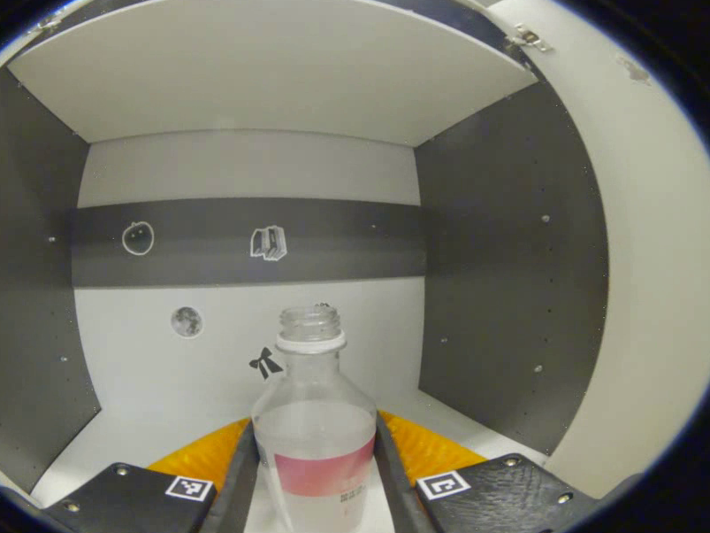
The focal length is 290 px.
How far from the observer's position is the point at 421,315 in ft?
1.374

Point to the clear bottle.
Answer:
[314, 447]

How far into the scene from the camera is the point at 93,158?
23.8 centimetres

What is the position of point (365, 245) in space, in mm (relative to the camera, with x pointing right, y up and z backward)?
(15, 32, -381)

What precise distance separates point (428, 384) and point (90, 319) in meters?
0.504

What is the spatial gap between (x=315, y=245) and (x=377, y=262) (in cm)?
9.1

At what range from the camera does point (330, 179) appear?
36.4 centimetres

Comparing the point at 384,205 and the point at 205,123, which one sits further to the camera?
the point at 384,205

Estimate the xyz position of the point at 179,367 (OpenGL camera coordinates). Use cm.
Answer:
(-21.7, -14.8, -28.6)

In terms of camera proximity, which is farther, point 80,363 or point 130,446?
point 80,363

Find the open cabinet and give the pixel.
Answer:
(4,305)

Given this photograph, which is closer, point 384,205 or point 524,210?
point 524,210

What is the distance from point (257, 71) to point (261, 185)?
166mm

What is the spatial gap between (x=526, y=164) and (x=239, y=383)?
0.449 meters

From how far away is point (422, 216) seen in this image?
418 millimetres

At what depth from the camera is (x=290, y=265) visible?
34.2 cm

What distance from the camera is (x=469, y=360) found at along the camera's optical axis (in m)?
0.328

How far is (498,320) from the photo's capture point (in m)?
0.292

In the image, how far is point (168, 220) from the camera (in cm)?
28.5
